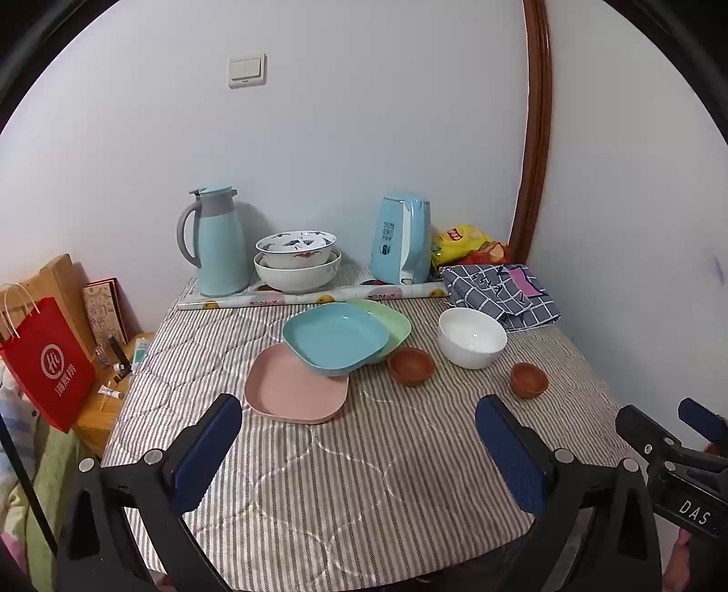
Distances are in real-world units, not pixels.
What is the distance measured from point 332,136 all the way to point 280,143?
0.413 feet

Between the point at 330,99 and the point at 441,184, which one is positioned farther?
the point at 441,184

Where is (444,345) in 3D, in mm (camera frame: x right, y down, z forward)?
(133, 45, 422)

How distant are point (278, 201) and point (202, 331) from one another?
0.36 m

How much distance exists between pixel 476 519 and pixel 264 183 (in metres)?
0.75

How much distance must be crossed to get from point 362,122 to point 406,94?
14.1 cm

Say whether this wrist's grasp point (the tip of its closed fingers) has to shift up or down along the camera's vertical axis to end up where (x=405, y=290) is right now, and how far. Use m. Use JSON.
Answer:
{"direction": "up", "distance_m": 0.090}

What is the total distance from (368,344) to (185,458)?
36.1 centimetres

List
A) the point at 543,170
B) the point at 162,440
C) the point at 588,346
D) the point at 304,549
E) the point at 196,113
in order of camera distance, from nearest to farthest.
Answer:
the point at 304,549 < the point at 162,440 < the point at 196,113 < the point at 588,346 < the point at 543,170

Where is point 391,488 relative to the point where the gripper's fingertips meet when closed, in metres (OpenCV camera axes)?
(0.037, 0.161, 0.144)

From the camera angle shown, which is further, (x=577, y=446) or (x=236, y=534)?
(x=577, y=446)

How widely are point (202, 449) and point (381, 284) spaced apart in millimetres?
610

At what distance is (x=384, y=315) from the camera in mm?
523

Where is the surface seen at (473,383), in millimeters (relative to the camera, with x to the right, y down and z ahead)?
(183, 106, 412)

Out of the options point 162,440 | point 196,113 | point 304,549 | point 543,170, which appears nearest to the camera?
point 304,549

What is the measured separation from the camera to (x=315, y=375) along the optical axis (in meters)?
0.41

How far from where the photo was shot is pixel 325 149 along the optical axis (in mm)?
578

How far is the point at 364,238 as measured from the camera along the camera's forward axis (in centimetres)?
72.7

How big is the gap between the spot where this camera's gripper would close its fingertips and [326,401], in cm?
25.6

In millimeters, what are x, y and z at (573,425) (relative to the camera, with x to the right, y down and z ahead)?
(346, 176, 329)

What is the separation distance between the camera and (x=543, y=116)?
1.735 feet

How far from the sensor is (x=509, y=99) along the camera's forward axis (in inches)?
21.28

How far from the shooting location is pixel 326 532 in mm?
228

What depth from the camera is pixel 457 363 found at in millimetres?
423

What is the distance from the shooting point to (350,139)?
574 millimetres

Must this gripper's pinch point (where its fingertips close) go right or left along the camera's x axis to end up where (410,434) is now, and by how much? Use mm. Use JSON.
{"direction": "right", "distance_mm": 67}

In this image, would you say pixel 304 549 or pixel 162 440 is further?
pixel 162 440
